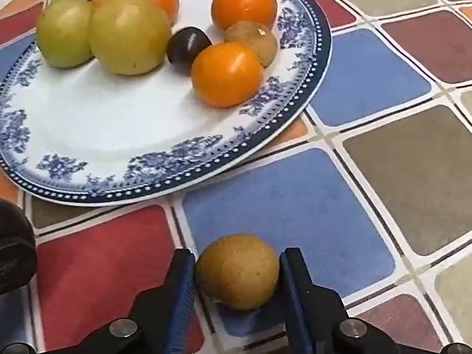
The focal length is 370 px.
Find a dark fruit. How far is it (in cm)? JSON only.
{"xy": [189, 40], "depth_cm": 18.8}
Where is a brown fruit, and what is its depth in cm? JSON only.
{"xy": [238, 267], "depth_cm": 10.7}
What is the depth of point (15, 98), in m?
0.207
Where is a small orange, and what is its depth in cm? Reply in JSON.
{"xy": [225, 72], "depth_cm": 16.3}
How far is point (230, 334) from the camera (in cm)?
11.9
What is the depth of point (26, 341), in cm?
12.3
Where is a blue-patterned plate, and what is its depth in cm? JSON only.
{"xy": [77, 136], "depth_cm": 18.5}
